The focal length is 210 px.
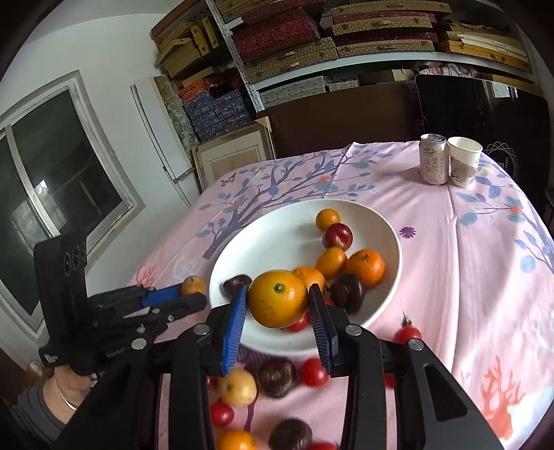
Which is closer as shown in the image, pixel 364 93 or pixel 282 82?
pixel 364 93

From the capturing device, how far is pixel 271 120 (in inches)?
45.28

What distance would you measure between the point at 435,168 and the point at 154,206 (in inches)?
58.88

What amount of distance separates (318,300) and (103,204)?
150.0cm

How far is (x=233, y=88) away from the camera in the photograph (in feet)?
4.04

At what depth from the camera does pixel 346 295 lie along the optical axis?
20.0 cm

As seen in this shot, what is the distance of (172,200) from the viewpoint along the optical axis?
55.16 inches

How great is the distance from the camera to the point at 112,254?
0.97m

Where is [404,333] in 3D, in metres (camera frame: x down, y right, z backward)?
(0.090, 0.117, -0.158)

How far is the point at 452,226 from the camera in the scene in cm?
24.4

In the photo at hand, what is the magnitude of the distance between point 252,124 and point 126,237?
105.0cm

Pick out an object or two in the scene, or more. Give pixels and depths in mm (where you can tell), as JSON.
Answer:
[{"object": "paper cup", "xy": [462, 161]}, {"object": "can", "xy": [433, 163], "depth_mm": 303}]

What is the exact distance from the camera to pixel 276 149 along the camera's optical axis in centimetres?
123.3

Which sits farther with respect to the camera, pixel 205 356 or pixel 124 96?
pixel 124 96

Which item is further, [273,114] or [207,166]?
[207,166]

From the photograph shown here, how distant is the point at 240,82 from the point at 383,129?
0.98 meters

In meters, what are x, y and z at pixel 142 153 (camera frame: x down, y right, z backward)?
(-0.559, -0.917, -1.145)

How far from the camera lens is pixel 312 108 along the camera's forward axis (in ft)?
3.34
